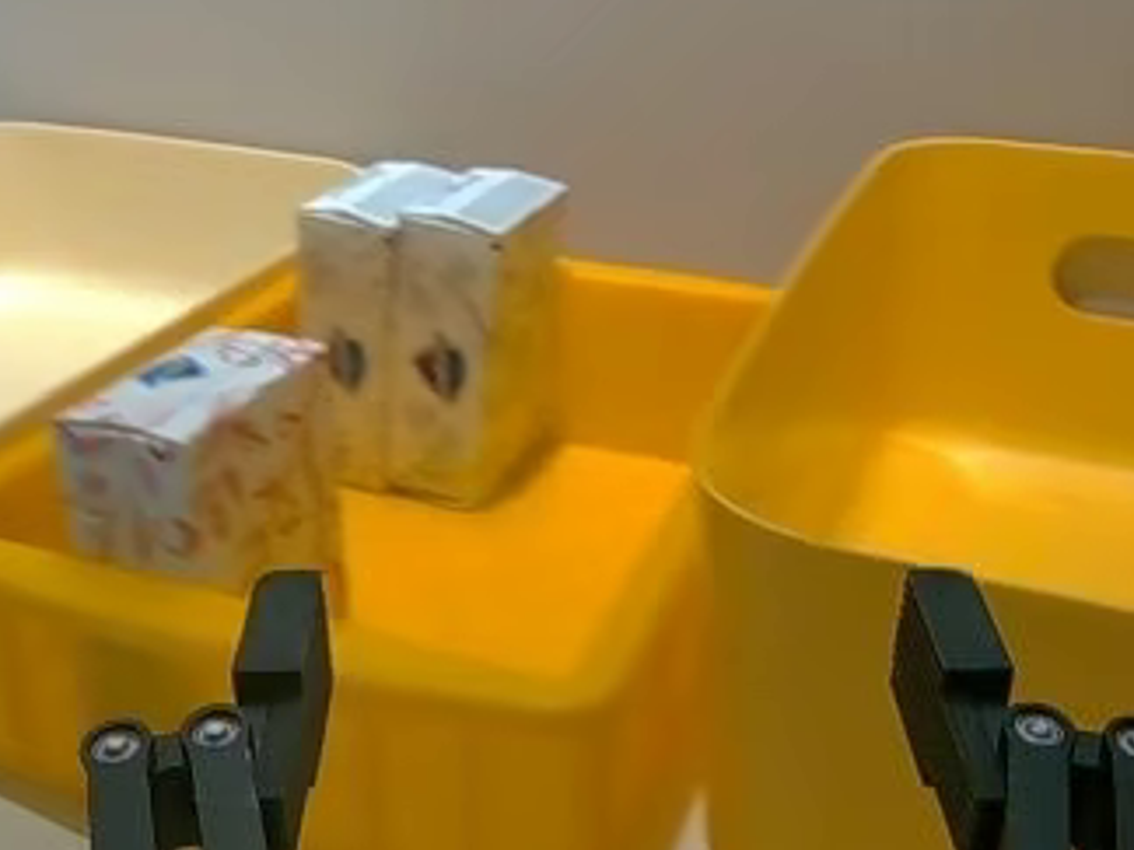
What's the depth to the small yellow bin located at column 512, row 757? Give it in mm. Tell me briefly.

The depth is 277 millimetres.

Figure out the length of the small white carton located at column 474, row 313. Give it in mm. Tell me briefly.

I'd guess 110 millimetres.

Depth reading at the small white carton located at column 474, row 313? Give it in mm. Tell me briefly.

Maybe 434 millimetres.

